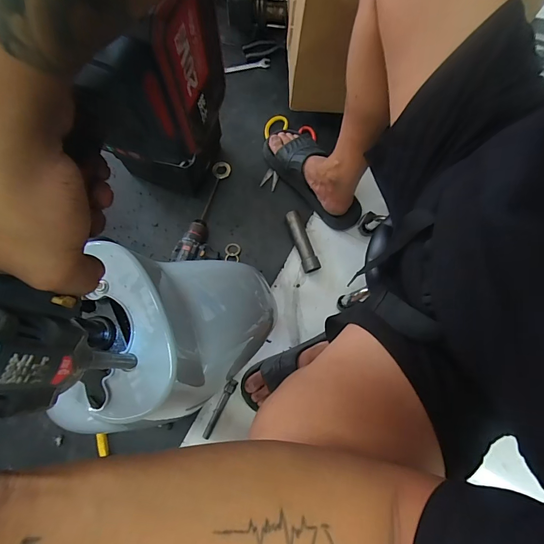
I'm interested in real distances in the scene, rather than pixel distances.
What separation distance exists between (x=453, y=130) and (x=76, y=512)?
1.701ft

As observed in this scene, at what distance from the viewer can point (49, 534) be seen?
0.13 meters

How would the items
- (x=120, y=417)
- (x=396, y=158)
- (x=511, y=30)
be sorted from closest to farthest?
1. (x=120, y=417)
2. (x=511, y=30)
3. (x=396, y=158)

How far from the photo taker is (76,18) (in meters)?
0.11

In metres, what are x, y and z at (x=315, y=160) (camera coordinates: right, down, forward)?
(0.099, -0.251, 0.775)

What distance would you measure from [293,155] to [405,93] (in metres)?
0.32

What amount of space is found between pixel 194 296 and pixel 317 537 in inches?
14.42

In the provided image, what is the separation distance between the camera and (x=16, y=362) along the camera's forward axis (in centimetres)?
15.8

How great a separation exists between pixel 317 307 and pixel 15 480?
69.3cm

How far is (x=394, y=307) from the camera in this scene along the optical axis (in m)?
0.41

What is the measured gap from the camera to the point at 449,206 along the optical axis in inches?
13.60

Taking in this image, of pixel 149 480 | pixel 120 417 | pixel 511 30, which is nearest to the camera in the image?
pixel 149 480

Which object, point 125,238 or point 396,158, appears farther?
point 125,238

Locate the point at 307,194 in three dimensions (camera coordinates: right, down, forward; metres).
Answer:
(0.087, -0.190, 0.841)

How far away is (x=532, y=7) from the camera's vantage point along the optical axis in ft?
2.06

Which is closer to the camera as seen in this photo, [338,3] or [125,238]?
[338,3]

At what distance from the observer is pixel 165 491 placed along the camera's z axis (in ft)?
0.53

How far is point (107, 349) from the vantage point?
0.39 meters

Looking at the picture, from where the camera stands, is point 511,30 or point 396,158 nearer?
point 511,30

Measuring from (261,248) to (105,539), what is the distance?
0.72 m

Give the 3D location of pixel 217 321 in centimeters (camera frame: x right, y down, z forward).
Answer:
(-8.4, 7.6, 52.4)

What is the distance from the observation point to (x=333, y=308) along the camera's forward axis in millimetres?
802

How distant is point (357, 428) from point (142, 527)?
0.690 ft
